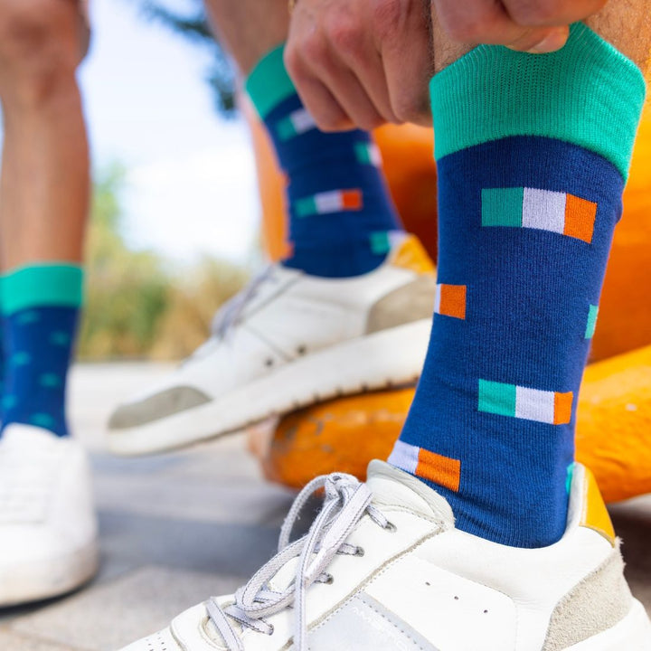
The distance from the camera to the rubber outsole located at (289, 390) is 29.6 in.
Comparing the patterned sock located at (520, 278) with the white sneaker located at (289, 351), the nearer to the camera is the patterned sock.
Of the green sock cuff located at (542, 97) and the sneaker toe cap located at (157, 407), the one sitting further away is the sneaker toe cap.
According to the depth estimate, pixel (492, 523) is 21.1 in from the camera.
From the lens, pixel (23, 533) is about 27.4 in away.
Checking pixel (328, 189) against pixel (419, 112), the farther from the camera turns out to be pixel (328, 189).
